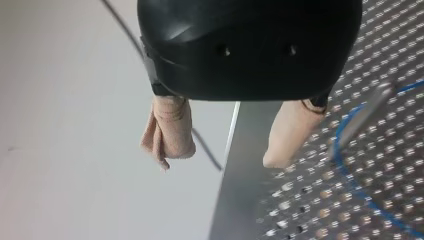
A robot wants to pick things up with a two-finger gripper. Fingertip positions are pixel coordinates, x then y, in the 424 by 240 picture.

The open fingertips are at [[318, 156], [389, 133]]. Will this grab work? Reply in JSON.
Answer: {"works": false, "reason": "misses"}

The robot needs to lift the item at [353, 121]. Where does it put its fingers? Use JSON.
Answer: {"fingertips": [[349, 112], [393, 101]]}

